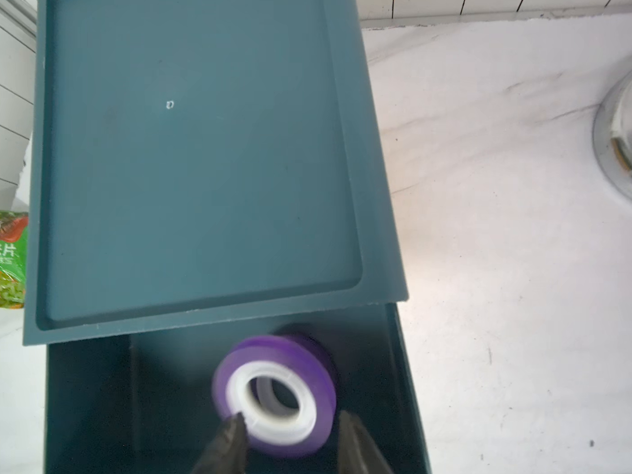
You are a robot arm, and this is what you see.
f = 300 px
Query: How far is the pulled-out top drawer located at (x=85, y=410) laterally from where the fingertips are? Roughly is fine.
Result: Left: 126 millimeters.
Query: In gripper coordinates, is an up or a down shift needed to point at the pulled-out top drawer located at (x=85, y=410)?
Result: Down.
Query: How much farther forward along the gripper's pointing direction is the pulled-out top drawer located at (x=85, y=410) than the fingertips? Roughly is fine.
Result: ~62 millimeters.
